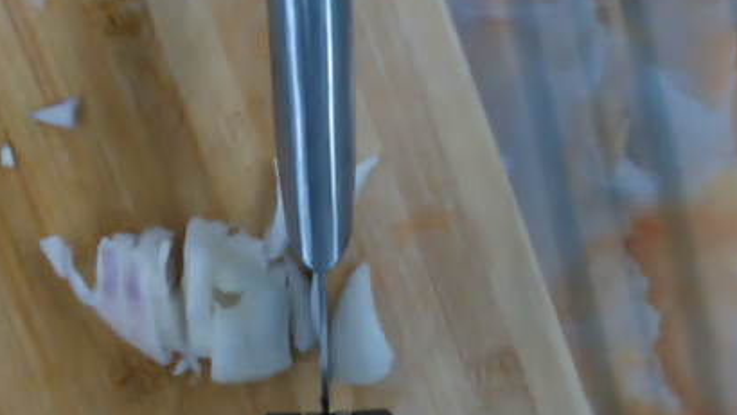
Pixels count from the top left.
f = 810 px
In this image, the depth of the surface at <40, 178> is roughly twenty-eight centimetres.
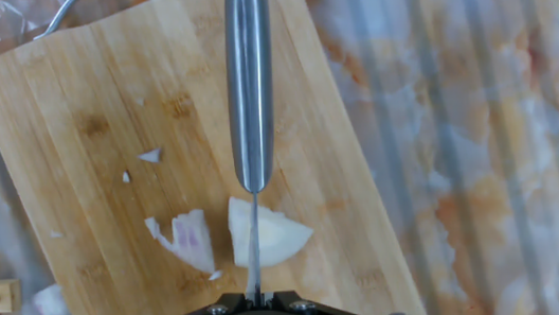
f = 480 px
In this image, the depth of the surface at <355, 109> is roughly thirty-six centimetres.
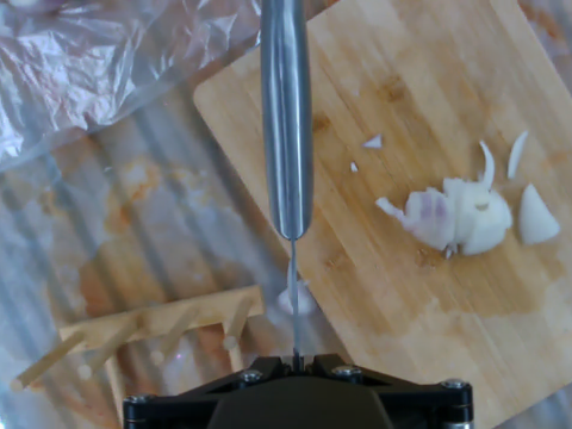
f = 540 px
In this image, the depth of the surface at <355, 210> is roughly forty centimetres.
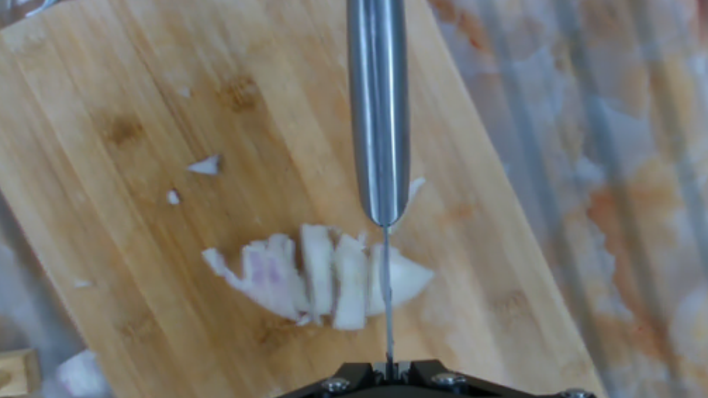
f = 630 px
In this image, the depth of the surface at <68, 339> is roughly thirty-six centimetres.
